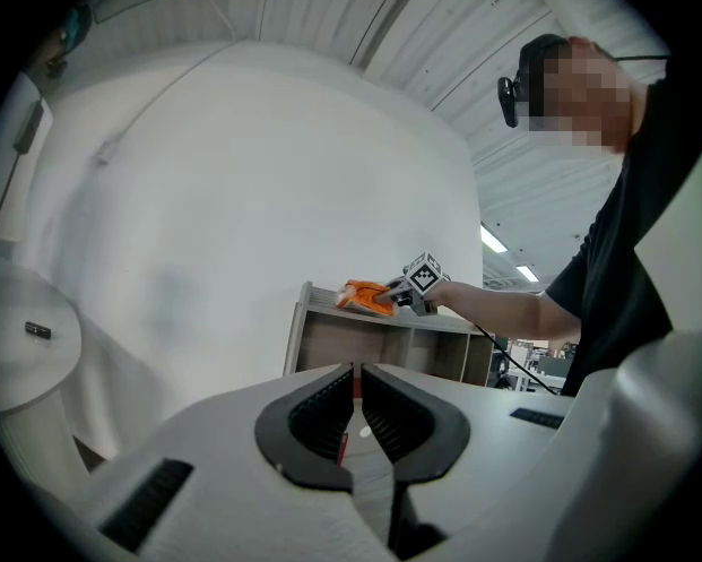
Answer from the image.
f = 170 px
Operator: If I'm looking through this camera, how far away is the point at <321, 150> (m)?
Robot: About 0.559 m.
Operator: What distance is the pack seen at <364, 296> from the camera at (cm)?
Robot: Its depth is about 47.2 cm.
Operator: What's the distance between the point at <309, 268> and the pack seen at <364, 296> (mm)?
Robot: Roughly 186 mm in a straight line.
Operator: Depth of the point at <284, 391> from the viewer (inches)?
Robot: Estimated at 2.9 in.
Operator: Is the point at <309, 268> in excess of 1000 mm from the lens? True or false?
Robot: False
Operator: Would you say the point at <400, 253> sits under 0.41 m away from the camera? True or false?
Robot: False
